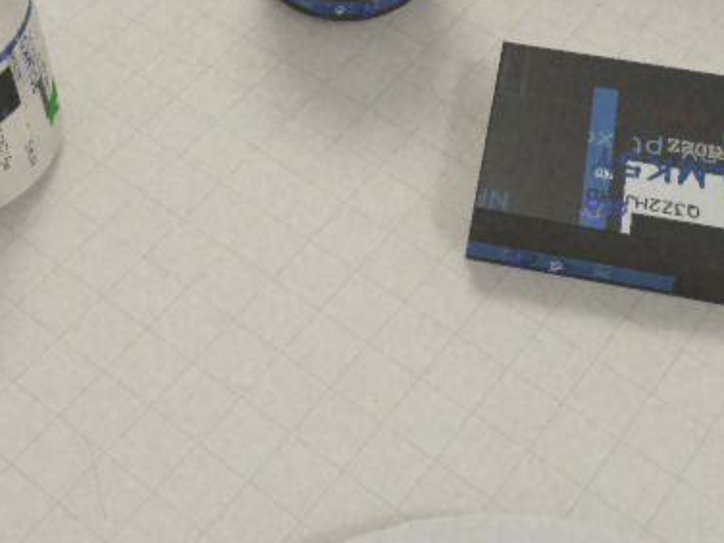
Let me know the depth of the box at (622, 174). -> I'd estimate 381 millimeters.
which is deeper point (162, 189) or point (81, 499) -> The more distant is point (162, 189).
Check whether point (60, 466) lies at a greater depth than point (515, 2). Yes or no? -> No
How far does point (39, 160) lie from the point of view of this shot? -> Around 397 millimeters.
does point (672, 235) sit further than 300 millimeters away from the lens
Yes or no? -> Yes
How far back from the lens is point (543, 79)? -> Roughly 402 millimeters from the viewpoint.
